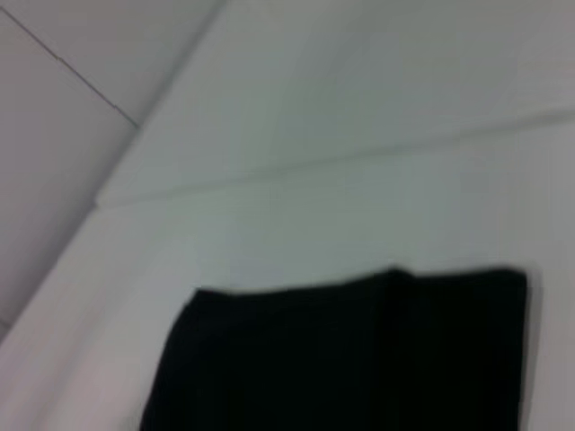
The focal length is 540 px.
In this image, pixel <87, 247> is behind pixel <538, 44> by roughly 33.2 cm.
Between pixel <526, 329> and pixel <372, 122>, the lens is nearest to pixel <526, 329>.
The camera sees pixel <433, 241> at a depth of 37.0 cm.
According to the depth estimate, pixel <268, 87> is 70.8 cm from the camera.
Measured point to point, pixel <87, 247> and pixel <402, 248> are 52.4 cm apart.
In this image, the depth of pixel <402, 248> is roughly 38.5 cm.
